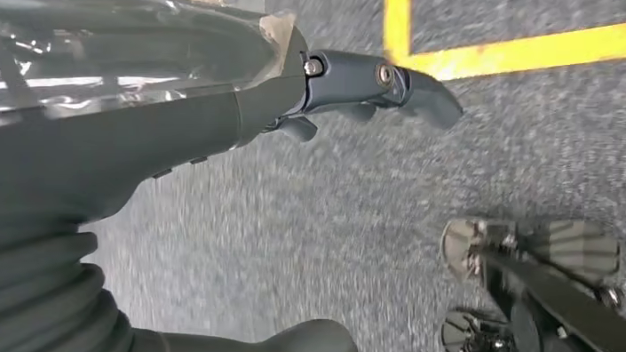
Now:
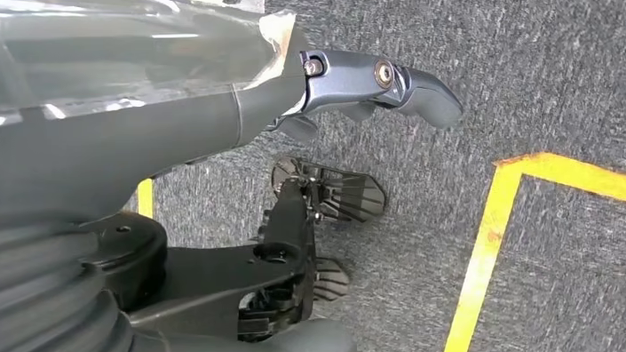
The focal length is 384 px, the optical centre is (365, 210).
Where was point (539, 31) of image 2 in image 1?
out of view
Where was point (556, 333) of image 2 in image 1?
out of view
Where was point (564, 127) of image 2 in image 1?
out of view
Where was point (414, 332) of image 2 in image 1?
out of view
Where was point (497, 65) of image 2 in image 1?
out of view
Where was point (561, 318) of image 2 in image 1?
out of view
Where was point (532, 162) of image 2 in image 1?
out of view
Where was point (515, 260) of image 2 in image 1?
out of view
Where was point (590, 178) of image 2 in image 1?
out of view
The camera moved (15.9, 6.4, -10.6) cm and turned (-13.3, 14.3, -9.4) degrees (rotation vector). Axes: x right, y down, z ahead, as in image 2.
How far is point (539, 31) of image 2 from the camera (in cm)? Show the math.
In image 1: out of view, so can't triangulate
Depth: about 55.5 cm
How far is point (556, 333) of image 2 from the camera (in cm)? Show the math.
In image 1: out of view, so can't triangulate
Depth: about 67.1 cm
